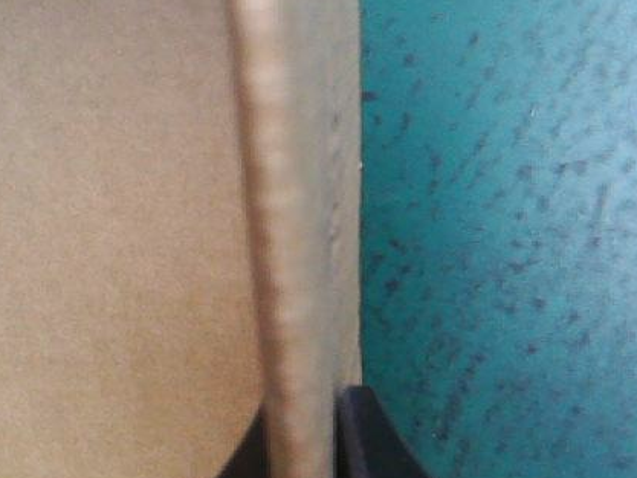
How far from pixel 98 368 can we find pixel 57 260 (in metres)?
0.03

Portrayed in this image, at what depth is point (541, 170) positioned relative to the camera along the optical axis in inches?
8.22

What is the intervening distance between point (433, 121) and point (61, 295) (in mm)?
113

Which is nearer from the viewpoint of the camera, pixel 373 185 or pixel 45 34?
pixel 45 34

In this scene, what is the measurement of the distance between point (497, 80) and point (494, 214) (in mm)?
39

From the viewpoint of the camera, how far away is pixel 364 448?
9.7 centimetres

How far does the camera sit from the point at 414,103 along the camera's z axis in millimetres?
223

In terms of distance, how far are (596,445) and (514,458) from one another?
0.02 meters

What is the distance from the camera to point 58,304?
7.43 inches

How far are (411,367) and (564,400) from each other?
4.1 centimetres

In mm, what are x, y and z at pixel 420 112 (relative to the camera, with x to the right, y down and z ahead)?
(30, -37, 222)

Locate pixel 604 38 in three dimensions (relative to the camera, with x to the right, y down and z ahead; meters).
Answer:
(0.078, -0.054, 0.208)

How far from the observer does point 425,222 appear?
8.54 inches

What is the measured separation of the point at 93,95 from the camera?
172mm

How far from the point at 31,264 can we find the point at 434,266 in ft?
0.35

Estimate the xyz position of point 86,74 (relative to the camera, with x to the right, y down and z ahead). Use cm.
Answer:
(-5.3, -3.7, 17.1)

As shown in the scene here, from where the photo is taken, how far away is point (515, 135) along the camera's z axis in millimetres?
212

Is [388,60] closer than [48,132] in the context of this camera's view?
No

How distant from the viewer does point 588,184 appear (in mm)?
204

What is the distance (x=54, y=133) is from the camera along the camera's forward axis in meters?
0.18
